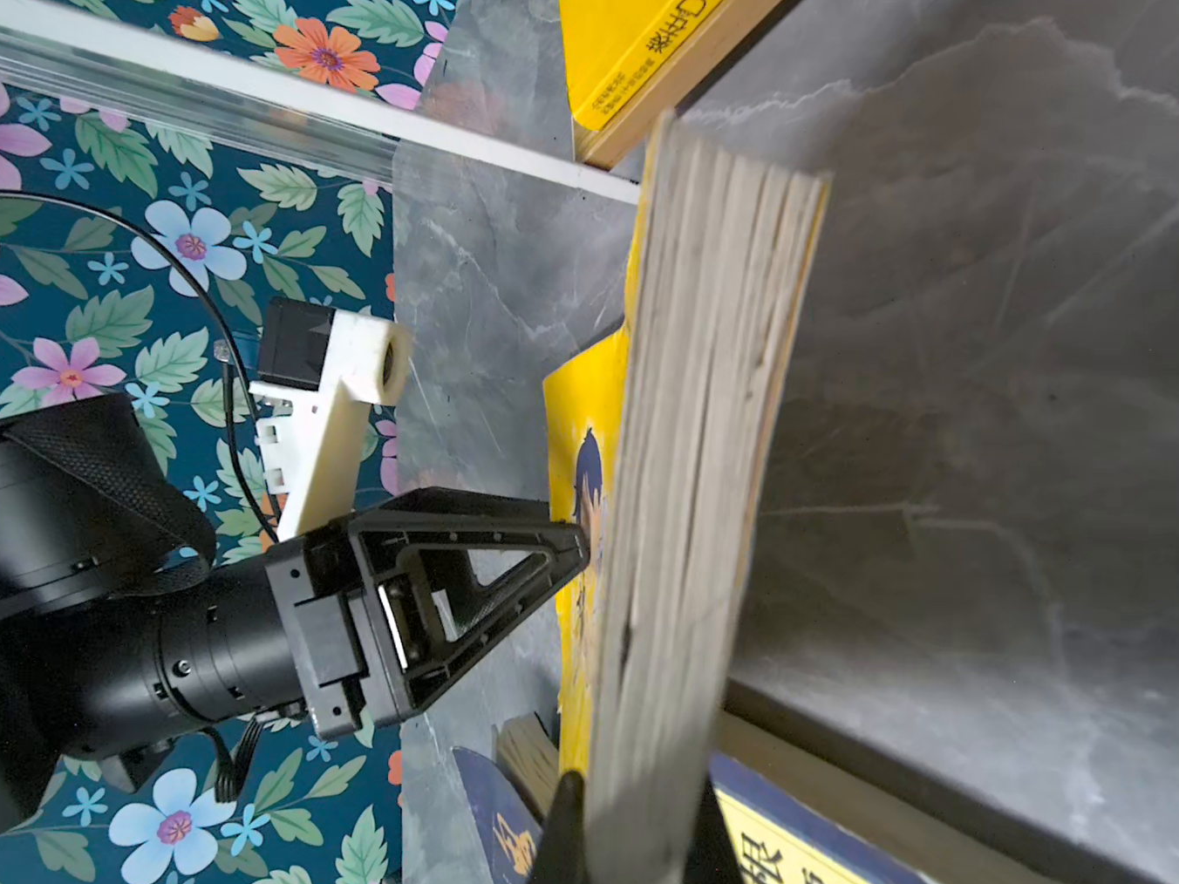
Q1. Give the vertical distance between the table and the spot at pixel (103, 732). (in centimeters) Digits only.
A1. 18.0

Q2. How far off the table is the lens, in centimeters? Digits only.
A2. 14.5

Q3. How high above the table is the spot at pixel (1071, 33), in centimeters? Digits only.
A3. 0.0

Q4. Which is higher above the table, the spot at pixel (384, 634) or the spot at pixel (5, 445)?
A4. spot at pixel (5, 445)

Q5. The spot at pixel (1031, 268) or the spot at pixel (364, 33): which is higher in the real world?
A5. spot at pixel (364, 33)

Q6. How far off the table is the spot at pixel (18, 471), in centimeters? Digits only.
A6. 20.1

